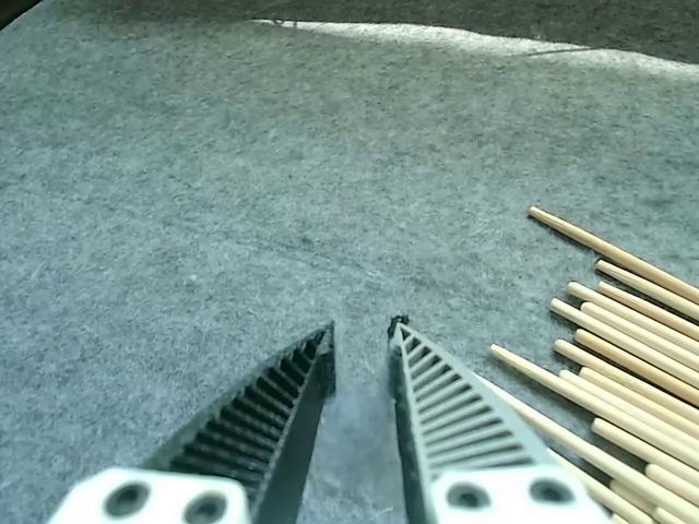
**what is distance of the spot at pixel (465, 198) to the camera
a) 987mm
b) 505mm
c) 258mm**
c

**Can you tell me whether the spot at pixel (253, 367) or the spot at pixel (321, 141) is closer to the camera?
a) the spot at pixel (253, 367)
b) the spot at pixel (321, 141)**
a

**Which is more close to camera, the spot at pixel (110, 80) or the spot at pixel (39, 285)?
a) the spot at pixel (110, 80)
b) the spot at pixel (39, 285)**
b

**Say the depth of the spot at pixel (573, 296).
a) 219mm
b) 141mm**
a

**What distance separates the spot at pixel (622, 205) from the camera?
a) 449mm
b) 245mm**
b

